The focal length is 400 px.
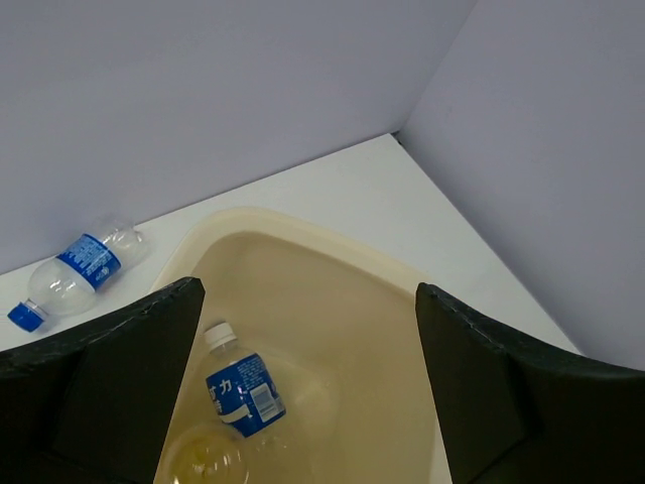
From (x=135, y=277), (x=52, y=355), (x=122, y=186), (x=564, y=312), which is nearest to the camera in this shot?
(x=52, y=355)

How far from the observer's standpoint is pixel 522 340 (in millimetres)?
90

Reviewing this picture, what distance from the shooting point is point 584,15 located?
496mm

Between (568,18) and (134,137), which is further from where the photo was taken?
(568,18)

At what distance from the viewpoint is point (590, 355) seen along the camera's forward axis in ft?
2.23

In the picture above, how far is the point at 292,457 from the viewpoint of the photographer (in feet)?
1.44

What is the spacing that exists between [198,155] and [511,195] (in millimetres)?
511

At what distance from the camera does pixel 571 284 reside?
2.142 ft

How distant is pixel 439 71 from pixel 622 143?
0.30m

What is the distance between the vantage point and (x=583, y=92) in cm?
53.0

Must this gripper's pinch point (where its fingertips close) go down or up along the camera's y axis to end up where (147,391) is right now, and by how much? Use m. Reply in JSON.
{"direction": "down", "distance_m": 0.023}

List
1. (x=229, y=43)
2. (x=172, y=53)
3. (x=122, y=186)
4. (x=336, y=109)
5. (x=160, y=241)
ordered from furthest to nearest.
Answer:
1. (x=336, y=109)
2. (x=160, y=241)
3. (x=122, y=186)
4. (x=229, y=43)
5. (x=172, y=53)

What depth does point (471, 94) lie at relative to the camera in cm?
65.6

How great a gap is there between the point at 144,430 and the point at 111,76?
1.093 feet

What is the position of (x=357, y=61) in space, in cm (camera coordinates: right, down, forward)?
(4.7, -24.8, 53.0)

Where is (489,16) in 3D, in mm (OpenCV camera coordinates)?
(248, -341, 583)

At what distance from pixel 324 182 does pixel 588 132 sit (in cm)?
39.0

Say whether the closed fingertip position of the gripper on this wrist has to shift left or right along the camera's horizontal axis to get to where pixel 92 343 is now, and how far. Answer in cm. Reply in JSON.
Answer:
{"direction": "left", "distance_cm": 4.3}

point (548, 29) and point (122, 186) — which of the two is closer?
point (122, 186)

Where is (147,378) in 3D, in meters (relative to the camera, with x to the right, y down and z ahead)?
(-0.048, 0.036, 0.107)

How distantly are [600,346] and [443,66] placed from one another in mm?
541

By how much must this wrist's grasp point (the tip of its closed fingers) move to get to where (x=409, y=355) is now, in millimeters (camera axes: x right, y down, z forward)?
(75, 71, 165)

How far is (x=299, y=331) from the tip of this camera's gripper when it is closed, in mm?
288

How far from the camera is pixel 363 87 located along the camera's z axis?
59.3 cm

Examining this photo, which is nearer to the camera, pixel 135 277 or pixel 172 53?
pixel 172 53

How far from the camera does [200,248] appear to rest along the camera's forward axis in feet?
0.82

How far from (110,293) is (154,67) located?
274 millimetres
